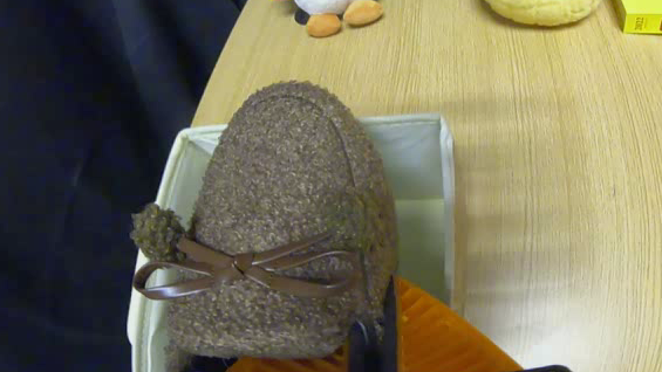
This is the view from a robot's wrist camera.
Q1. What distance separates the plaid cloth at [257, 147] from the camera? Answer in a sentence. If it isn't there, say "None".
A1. None

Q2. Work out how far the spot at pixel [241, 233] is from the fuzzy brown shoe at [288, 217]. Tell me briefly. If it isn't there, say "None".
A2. Close to 1.8cm.

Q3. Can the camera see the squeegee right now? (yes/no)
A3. no

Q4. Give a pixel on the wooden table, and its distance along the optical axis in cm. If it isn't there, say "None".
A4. [647, 193], 28.5cm

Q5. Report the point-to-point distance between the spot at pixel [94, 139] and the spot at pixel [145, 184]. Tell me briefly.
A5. Around 18.7cm, point to point.

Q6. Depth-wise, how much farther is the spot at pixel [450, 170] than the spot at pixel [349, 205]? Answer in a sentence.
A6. I'd say 6.6cm.

